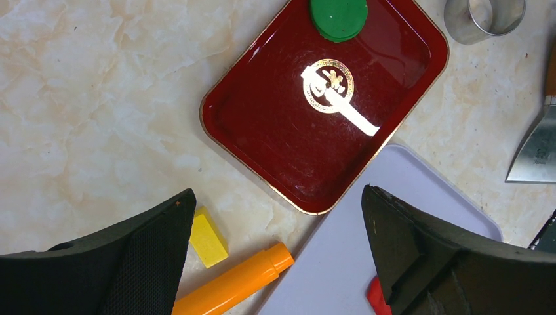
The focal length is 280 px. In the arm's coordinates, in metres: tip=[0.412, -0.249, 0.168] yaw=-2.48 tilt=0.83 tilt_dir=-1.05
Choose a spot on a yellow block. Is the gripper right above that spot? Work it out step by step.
Yellow block: pixel (207, 241)
Where the gripper would land: (261, 170)
Offset right in the picture ~ -0.052 m
Offset up in the picture ~ -0.066 m
Picture right, in the arm's axes = (cos(yaw), sin(yaw)) = (cos(-2.48), sin(-2.48)) = (-0.789, -0.614)
Picture up, in the arm's axes = (-sin(yaw), cos(yaw)) = (0.614, -0.789)
Move = offset right * picture right + offset up * picture up = -0.052 * (-0.789, -0.614) + (-0.066) * (0.614, -0.789) = (0.001, 0.084) m
New position = tip + move = (0.412, -0.249) + (0.001, 0.084) = (0.413, -0.165) m
Distance to move = sqrt(0.001**2 + 0.084**2) = 0.084 m
Lined up (within 0.02 m)? 0.084 >= 0.02, so no
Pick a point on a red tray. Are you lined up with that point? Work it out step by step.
Red tray: pixel (301, 146)
Where the gripper would land: (261, 170)
Offset right in the picture ~ 0.043 m
Offset up in the picture ~ 0.025 m
Picture right, in the arm's axes = (cos(yaw), sin(yaw)) = (cos(-2.48), sin(-2.48)) = (-0.789, -0.614)
Picture up, in the arm's axes = (-sin(yaw), cos(yaw)) = (0.614, -0.789)
Move = offset right * picture right + offset up * picture up = 0.043 * (-0.789, -0.614) + 0.025 * (0.614, -0.789) = (-0.019, -0.046) m
New position = tip + move = (0.412, -0.249) + (-0.019, -0.046) = (0.393, -0.295) m
Distance to move = sqrt((-0.019)**2 + (-0.046)**2) = 0.050 m
Lined up (within 0.02 m)? 0.050 >= 0.02, so no
